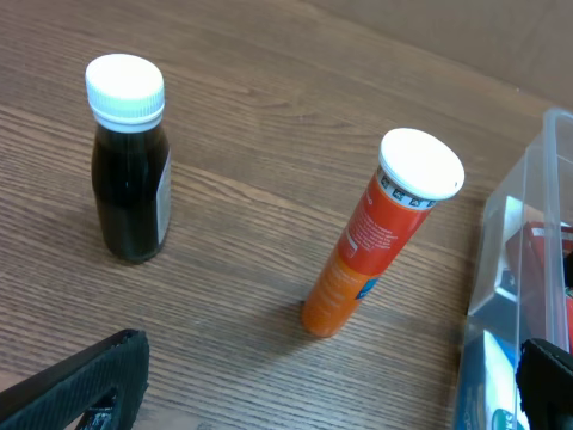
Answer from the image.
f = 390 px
> Distance of the bottle near (124,79) from the lens? Tell me briefly.
I'd say 15.8 centimeters.
> The bottle near (124,79) is the target. How far do I shift sideways and vertically to align? Tell me briefly.
Go 8.4 centimeters left and 5.3 centimeters up.
